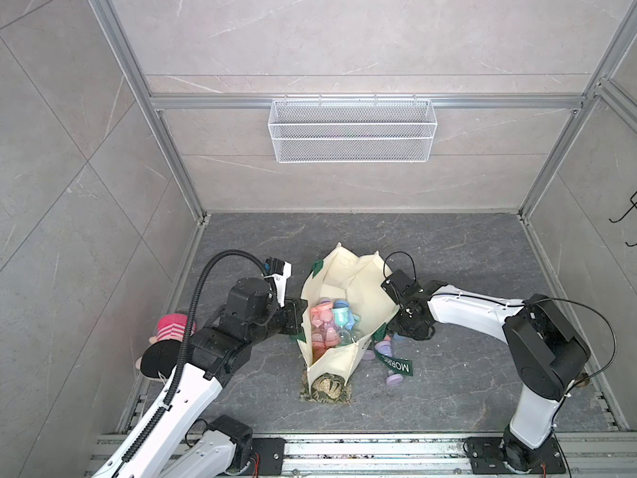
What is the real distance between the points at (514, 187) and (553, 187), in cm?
11.9
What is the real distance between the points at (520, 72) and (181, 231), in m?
1.14
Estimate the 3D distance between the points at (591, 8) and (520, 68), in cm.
17.4
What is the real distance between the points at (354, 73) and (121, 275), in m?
0.79
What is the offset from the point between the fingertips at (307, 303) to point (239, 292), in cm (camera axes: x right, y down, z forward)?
-8.1, -5.5, -21.6
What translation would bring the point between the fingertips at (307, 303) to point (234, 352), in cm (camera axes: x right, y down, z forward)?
-8.0, 3.1, -24.0
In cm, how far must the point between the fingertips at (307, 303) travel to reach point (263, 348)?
26.2
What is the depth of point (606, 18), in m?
0.80
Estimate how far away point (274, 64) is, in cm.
87.2
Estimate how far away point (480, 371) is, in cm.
87.8
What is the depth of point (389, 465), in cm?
74.3
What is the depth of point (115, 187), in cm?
82.1
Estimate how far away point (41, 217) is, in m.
0.63
